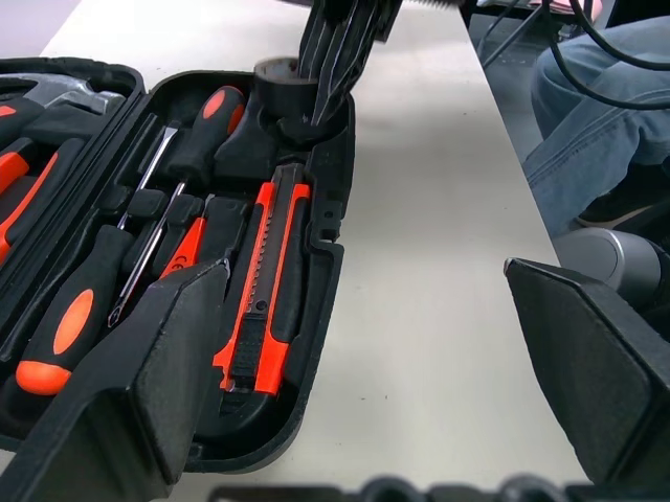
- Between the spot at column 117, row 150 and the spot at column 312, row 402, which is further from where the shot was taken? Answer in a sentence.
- In terms of distance to the camera, between the spot at column 312, row 402 and the spot at column 117, row 150 the larger belongs to the spot at column 117, row 150.
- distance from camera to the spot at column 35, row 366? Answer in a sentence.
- The estimated depth of the spot at column 35, row 366 from the camera is 166mm.
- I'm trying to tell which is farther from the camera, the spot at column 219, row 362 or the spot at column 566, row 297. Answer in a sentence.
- In this photo, of the spot at column 219, row 362 and the spot at column 566, row 297, the more distant one is the spot at column 219, row 362.
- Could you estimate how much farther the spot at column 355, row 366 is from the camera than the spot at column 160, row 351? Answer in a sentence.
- Subtracting the depth of the spot at column 160, row 351 from that of the spot at column 355, row 366 gives 126mm.
